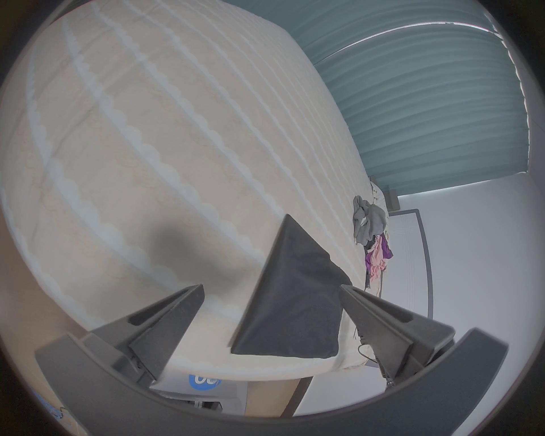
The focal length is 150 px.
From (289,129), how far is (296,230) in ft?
0.72

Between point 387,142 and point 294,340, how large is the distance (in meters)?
1.77

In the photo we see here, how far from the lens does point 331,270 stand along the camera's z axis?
30.7 cm

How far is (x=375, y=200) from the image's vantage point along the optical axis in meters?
1.12

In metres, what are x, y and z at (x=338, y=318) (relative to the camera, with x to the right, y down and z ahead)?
(0.171, 0.258, 0.317)

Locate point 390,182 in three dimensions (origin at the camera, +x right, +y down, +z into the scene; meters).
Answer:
(1.432, -0.440, 1.456)

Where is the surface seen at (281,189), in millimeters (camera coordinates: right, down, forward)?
(16, -49, 242)

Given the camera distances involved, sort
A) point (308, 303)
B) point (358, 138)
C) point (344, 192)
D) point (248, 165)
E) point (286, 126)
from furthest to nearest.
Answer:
point (358, 138), point (344, 192), point (286, 126), point (308, 303), point (248, 165)

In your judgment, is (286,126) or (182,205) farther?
(286,126)

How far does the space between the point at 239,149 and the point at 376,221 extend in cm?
58.8

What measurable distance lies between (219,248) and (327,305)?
270 mm

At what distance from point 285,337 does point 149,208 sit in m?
0.24

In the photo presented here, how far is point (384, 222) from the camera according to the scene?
0.55 m

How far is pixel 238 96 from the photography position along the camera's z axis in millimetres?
197

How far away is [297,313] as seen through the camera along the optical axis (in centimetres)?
20.7

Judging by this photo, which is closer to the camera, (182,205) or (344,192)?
(182,205)

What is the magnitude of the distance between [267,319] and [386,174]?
76.30 inches

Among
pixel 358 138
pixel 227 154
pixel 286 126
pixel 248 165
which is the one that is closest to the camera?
pixel 227 154

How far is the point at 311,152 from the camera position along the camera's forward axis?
0.35 metres

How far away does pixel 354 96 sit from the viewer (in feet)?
3.24

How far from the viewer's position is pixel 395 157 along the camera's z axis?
3.947ft

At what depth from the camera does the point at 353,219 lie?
1.781ft
